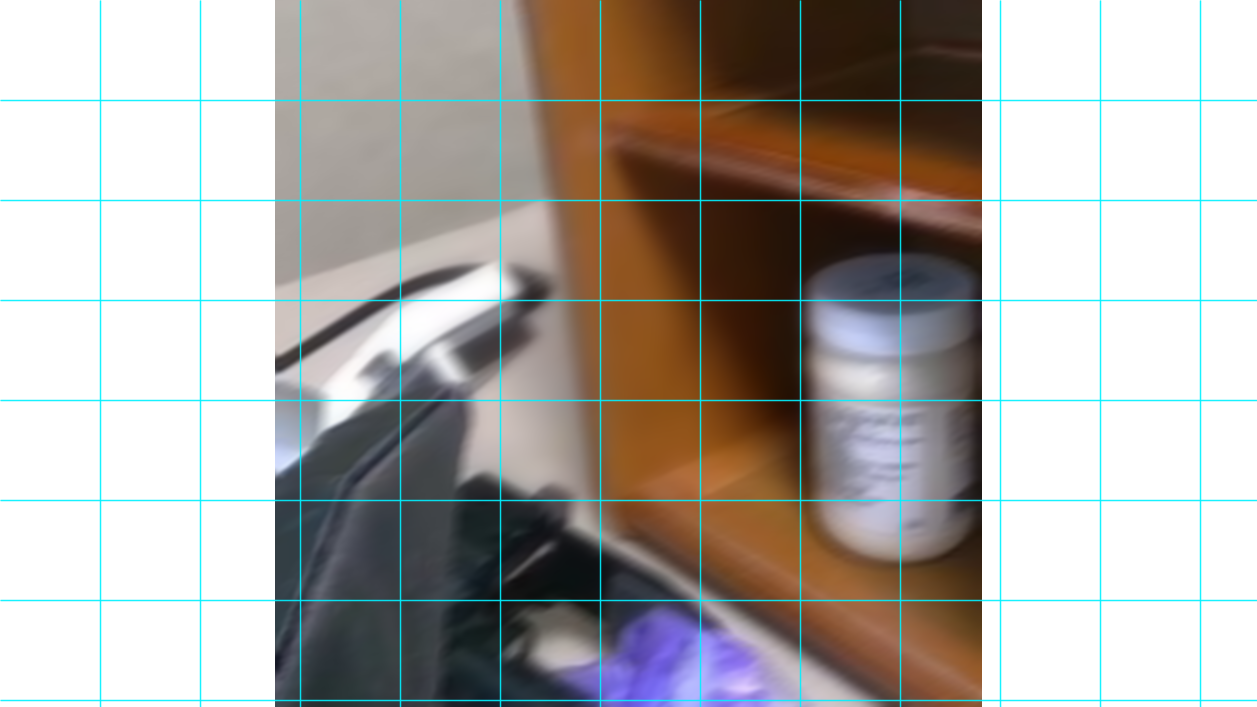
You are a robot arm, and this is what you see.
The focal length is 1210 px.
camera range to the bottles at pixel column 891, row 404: 36.7 cm.
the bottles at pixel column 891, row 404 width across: 5.3 cm.
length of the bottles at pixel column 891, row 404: 9.9 cm.
